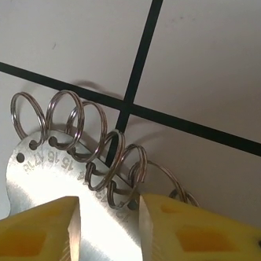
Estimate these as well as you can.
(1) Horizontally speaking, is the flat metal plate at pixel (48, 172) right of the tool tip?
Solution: no
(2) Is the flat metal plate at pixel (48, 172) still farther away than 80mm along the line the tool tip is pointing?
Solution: no
